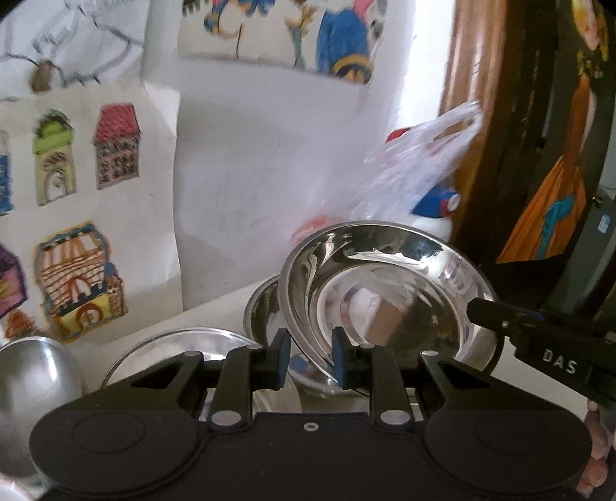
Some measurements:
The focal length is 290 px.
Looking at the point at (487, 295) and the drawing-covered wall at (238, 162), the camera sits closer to the point at (487, 295).
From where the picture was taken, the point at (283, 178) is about 300 mm away.
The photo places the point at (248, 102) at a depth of 224 mm.
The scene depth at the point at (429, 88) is 340 mm.
